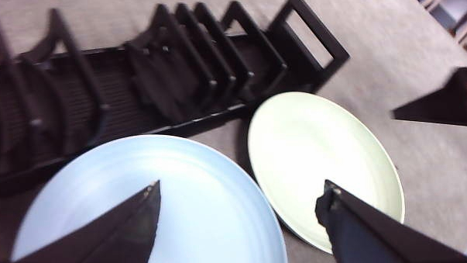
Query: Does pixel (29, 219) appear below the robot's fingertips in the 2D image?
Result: Yes.
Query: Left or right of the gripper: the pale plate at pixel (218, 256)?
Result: left
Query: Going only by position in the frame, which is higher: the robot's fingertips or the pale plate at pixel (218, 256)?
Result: The robot's fingertips.
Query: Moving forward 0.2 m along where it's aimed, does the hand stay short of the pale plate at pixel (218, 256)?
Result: No.
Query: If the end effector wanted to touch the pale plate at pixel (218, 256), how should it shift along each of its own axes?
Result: 0.020 m left, 0.139 m down, 0.124 m forward.
